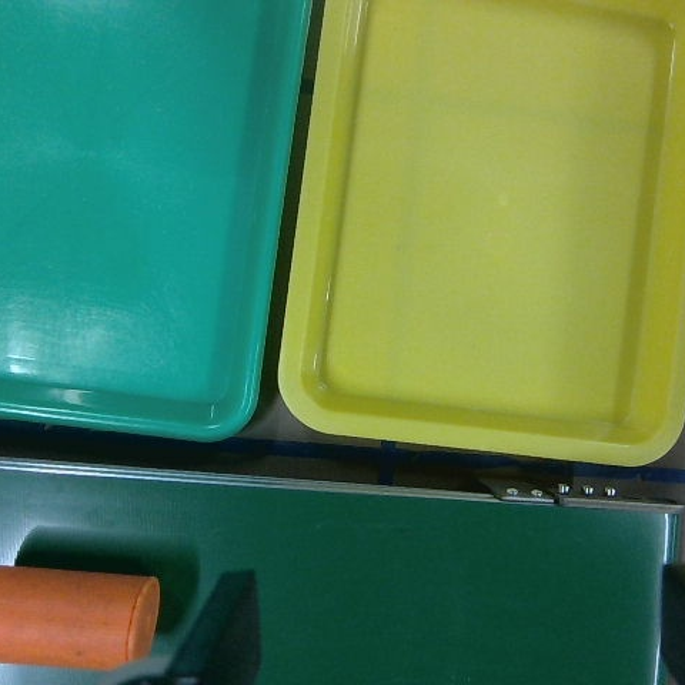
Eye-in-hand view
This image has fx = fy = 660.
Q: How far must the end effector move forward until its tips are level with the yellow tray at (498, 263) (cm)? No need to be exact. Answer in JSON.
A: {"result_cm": 30}
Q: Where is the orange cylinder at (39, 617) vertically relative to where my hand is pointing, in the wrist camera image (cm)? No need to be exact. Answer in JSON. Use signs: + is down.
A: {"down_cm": 10}
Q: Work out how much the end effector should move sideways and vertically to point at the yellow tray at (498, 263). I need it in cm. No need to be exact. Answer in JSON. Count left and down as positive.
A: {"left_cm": -5, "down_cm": -8}
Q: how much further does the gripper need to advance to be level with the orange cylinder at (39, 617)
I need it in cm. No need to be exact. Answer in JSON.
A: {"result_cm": 16}
